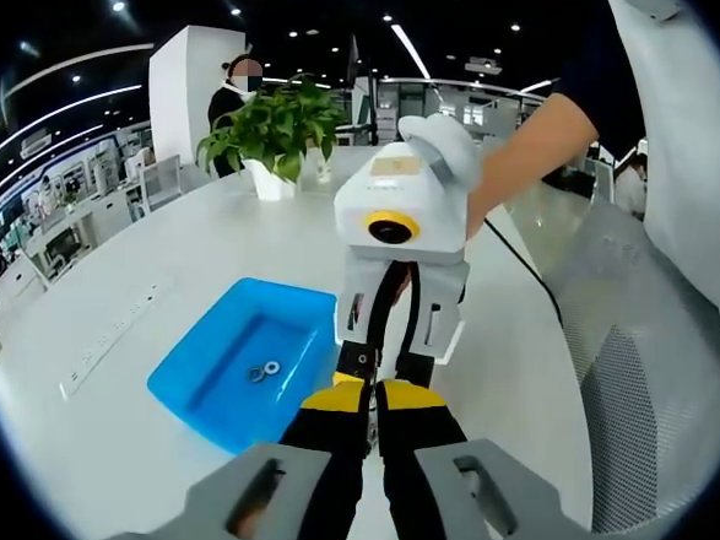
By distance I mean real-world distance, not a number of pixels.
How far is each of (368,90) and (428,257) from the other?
78.44 inches

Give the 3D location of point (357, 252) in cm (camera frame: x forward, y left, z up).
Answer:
(17.0, 0.2, 1.2)

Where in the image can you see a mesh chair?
(660, 400)

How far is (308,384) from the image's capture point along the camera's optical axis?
207mm

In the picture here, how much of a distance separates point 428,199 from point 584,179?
228.05 inches

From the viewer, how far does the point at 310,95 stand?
1.801ft

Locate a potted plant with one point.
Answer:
(272, 124)

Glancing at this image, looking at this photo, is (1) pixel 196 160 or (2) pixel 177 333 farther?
(1) pixel 196 160

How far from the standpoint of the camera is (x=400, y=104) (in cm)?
525.9

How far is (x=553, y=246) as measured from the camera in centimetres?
211.5

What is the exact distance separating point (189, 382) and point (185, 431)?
0.050 metres

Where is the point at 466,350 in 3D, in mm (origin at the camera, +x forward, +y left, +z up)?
(242, -109, -83)

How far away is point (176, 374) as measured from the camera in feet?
0.584

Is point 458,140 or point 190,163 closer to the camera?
point 458,140

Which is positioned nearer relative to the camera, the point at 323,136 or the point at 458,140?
the point at 458,140

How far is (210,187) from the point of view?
95.0cm

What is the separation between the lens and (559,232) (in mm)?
2377

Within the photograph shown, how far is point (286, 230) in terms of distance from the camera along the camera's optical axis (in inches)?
19.85

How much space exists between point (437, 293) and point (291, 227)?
0.415 metres
